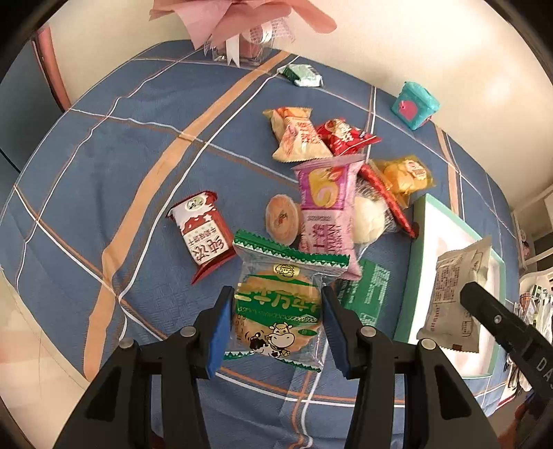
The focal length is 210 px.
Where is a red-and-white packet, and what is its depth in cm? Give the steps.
Pixel: (202, 232)
Edges: (184, 242), (227, 226)
Span in pixels = sqrt((227 - 184)**2 + (242 - 226)**2) = 46 px
Physical span ~ 4.1 cm
Depth = focal length * physical span / span in pixels = 210 * 4.1 / 46 = 18.7 cm
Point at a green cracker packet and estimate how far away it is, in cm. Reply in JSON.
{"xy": [281, 304], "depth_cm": 10.6}
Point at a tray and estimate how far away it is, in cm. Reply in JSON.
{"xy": [423, 237], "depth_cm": 20.9}
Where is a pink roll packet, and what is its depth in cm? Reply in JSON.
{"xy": [327, 210], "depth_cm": 15.7}
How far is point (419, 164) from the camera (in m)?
0.233
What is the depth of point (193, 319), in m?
0.169
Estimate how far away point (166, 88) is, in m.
0.270
